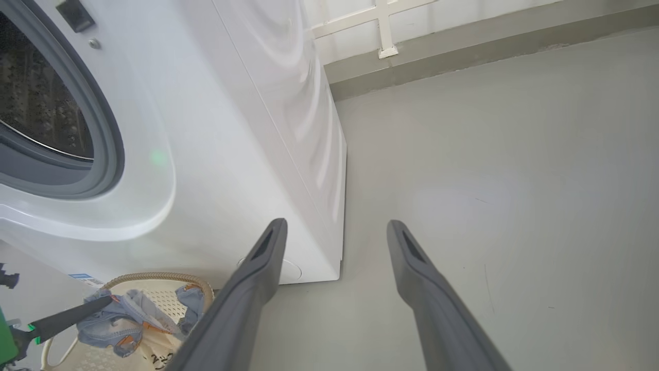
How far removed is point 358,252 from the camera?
49.2 cm

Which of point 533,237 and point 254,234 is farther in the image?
point 533,237

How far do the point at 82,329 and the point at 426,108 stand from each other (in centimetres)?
85.5

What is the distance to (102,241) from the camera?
0.399 m

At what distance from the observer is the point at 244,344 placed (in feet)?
0.208

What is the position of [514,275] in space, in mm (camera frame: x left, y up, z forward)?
(-274, -136, 378)

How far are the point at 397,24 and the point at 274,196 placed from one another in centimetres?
102.7

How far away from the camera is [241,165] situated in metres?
0.266

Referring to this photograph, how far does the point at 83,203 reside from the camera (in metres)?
0.362

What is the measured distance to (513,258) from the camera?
39.7 cm

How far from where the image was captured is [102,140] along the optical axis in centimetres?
27.1

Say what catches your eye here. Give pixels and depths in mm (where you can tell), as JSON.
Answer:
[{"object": "steel drum", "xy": [41, 102]}, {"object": "grey skirting", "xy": [489, 44], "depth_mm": 819}, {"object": "washer", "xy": [231, 129], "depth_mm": 235}, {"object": "grey gasket", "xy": [110, 145], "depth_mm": 278}]

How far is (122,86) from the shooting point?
0.229m

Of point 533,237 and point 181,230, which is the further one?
point 533,237

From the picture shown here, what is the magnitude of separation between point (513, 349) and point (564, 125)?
506 mm

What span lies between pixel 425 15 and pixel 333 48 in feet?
1.237

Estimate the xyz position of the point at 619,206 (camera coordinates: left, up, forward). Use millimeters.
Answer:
(-469, -34, 396)

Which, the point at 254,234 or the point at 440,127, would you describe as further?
the point at 440,127
